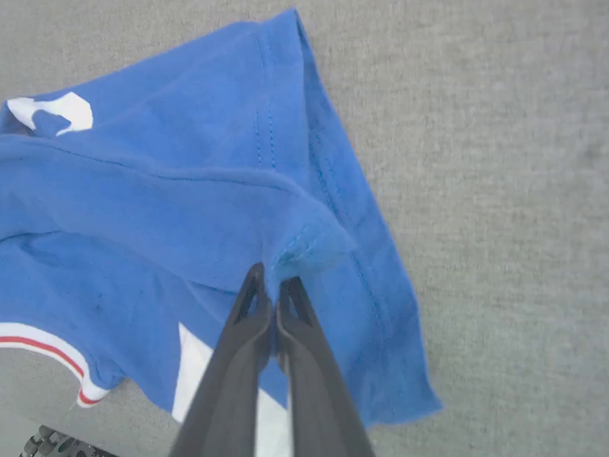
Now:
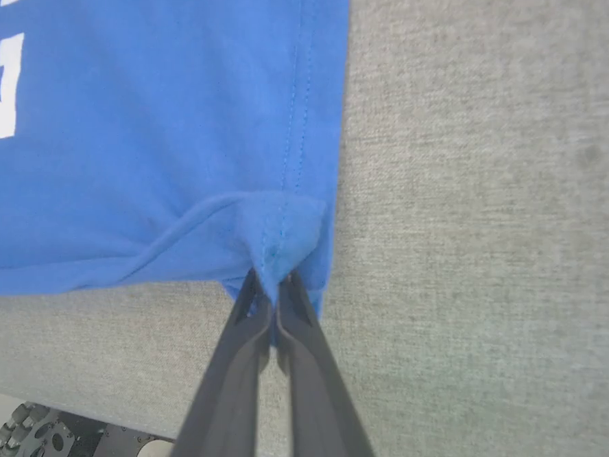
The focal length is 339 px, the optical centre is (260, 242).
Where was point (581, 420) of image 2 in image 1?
out of view
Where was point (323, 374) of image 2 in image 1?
on the gripper
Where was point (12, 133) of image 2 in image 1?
hidden
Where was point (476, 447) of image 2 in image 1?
out of view
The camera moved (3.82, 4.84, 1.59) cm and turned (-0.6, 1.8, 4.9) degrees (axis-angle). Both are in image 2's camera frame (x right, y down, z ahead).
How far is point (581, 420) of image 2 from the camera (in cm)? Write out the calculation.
Match in image 1: out of view, so can't triangulate
Estimated depth ≈ 9.4 cm
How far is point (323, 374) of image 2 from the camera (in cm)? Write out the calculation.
Match in image 1: it moves with the camera, so can't triangulate
Estimated depth ≈ 6.7 cm
